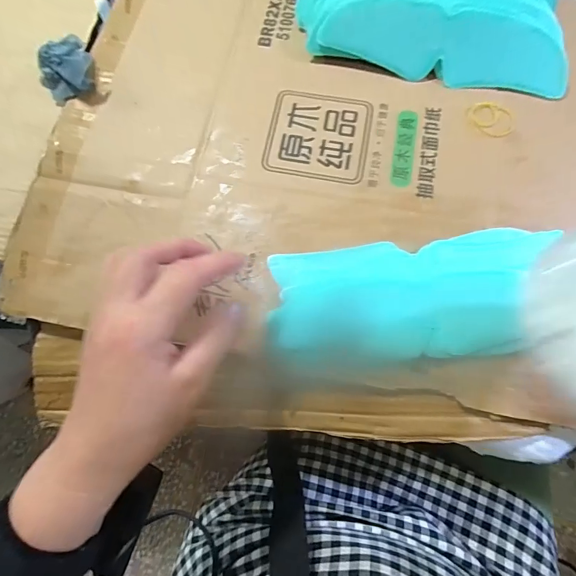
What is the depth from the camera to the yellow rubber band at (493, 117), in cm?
33.4
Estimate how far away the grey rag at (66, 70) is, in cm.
35.1
